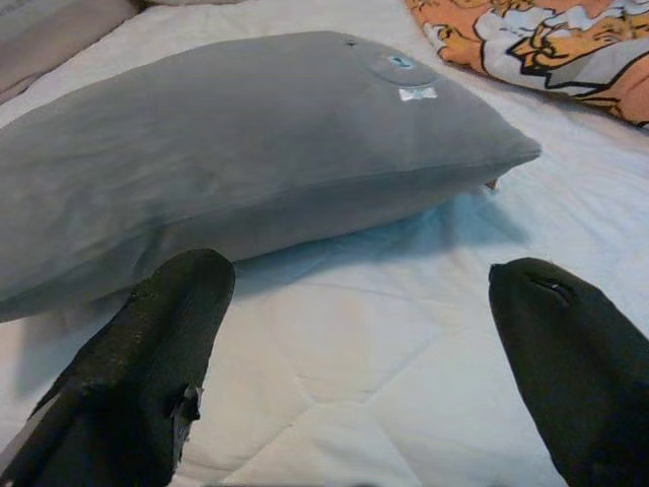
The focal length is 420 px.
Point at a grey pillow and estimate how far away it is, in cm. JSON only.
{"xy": [250, 147], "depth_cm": 27.9}
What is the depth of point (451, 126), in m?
0.294
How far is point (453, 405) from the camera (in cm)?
28.4
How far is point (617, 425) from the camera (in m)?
0.060
